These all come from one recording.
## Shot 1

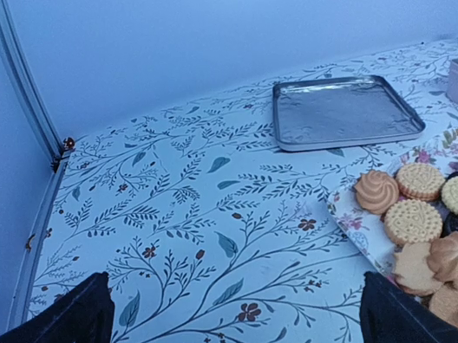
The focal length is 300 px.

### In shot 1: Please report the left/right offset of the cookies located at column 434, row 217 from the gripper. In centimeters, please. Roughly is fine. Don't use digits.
Right by fifteen centimetres

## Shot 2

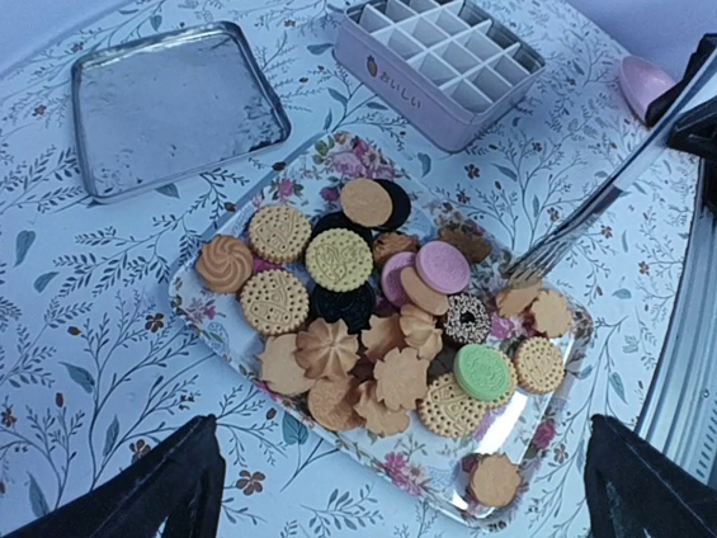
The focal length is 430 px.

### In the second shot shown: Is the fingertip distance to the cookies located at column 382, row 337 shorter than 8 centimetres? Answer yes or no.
No

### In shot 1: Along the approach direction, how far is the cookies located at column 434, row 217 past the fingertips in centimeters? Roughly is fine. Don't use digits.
Nine centimetres

